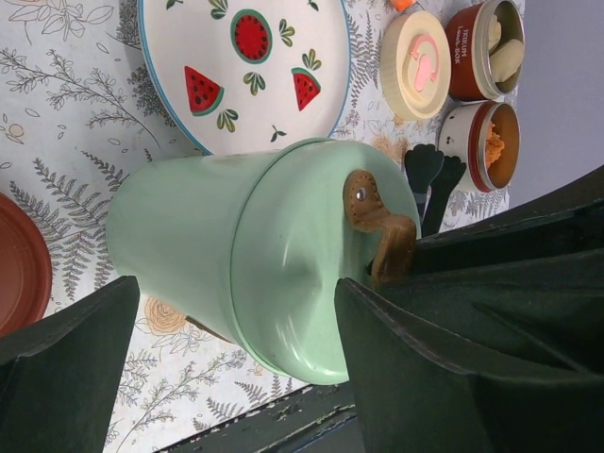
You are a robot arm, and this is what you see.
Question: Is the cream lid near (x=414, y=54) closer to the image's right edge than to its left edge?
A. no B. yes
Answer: B.

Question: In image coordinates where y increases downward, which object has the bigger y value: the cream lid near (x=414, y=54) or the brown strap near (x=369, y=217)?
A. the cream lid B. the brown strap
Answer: B.

